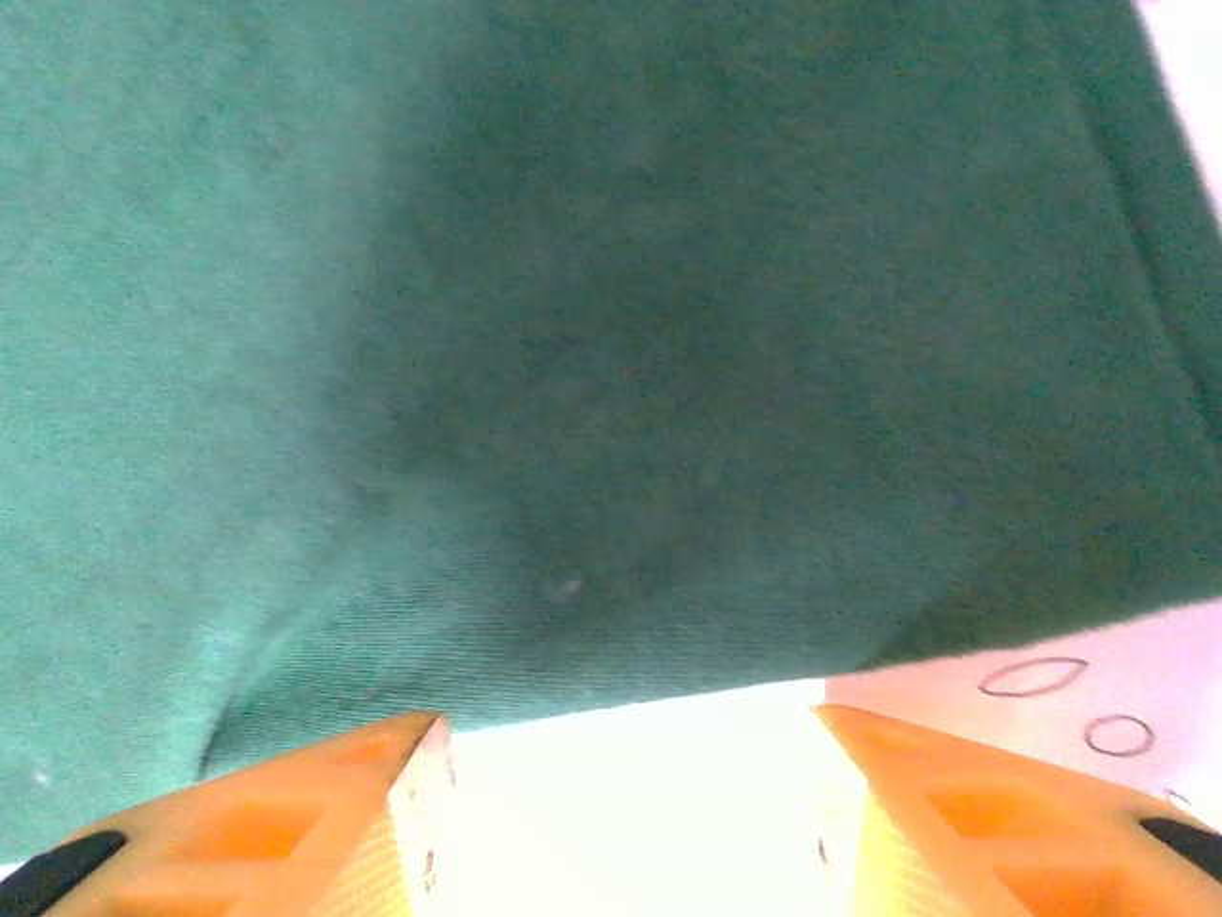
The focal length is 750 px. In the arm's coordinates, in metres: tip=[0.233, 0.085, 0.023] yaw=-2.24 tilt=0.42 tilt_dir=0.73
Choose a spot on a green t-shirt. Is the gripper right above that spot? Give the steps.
Green t-shirt: pixel (485, 362)
Going straight down, the gripper lands at: (655, 691)
Gap right in the picture ≈ -0.023 m
Gap up in the picture ≈ 0.044 m
Picture right, in the arm's axes = (cos(yaw), sin(yaw)) = (cos(-2.24), sin(-2.24)) = (-0.620, -0.784)
Picture up, in the arm's axes = (-sin(yaw), cos(yaw)) = (0.784, -0.620)
Move = gap right * picture right + gap up * picture up = -0.023 * (-0.620, -0.784) + 0.044 * (0.784, -0.620) = (0.049, -0.009) m
New position = tip + move = (0.233, 0.085) + (0.049, -0.009) = (0.282, 0.076) m
Length of the move = sqrt(0.049^2 + (-0.009)^2) = 0.050 m
Lined up (within 0.02 m)? 0.050 >= 0.02, so no
